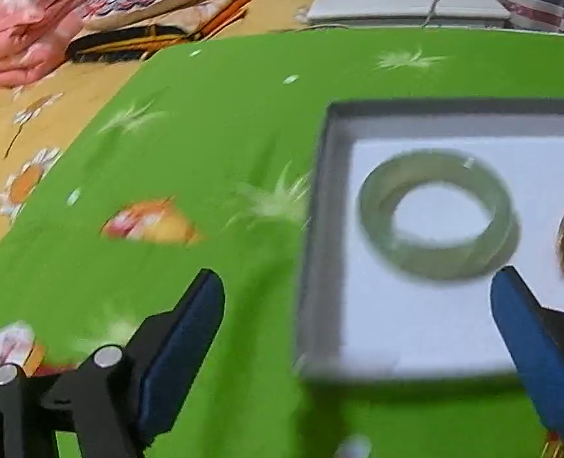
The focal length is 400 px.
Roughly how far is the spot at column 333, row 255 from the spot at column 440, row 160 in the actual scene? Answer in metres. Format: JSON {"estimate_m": 0.079}
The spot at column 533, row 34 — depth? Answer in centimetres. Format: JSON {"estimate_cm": 33.8}
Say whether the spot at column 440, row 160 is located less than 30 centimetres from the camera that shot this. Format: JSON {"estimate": true}
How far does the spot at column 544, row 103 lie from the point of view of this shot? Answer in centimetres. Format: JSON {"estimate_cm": 20.9}
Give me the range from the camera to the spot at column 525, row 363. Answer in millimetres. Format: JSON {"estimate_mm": 81}
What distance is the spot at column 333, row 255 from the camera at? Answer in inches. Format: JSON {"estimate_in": 7.6}
